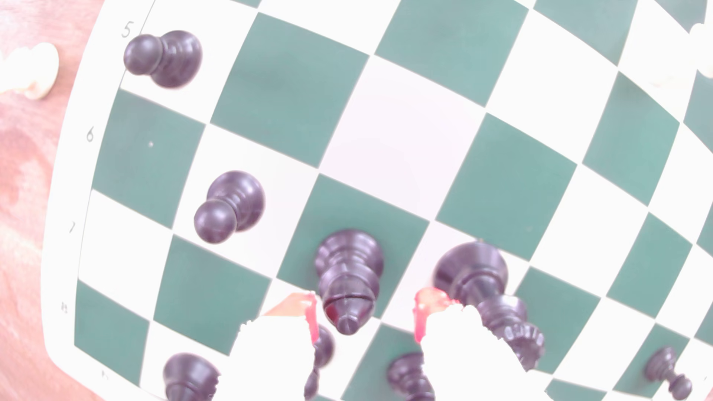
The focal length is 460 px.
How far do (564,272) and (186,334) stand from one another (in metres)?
0.135

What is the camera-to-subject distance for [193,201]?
13.5 cm

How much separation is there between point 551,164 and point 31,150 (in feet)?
0.628

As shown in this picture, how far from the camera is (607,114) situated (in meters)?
0.132

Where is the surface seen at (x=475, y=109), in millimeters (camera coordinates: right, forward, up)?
(30, 131, 30)

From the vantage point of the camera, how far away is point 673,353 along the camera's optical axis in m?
0.158

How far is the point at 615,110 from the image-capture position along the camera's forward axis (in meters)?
0.132

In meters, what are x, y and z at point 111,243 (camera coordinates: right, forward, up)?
(-0.093, 0.137, -0.012)

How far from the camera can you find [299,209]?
0.449ft

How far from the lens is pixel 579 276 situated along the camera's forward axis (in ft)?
0.482

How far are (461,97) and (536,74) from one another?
0.026 meters

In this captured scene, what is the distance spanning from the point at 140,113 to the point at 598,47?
15.1 cm

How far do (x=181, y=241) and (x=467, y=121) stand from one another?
9.8 cm

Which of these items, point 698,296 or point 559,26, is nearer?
point 559,26

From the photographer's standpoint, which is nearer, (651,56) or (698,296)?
(651,56)

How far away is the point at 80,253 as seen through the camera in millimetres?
137

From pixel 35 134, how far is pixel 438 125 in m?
0.151

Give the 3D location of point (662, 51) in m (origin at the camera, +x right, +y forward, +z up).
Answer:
(0.105, 0.125, 0.058)

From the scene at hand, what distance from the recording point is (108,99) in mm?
124

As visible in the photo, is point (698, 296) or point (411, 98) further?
point (698, 296)

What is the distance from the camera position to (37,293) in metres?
0.142
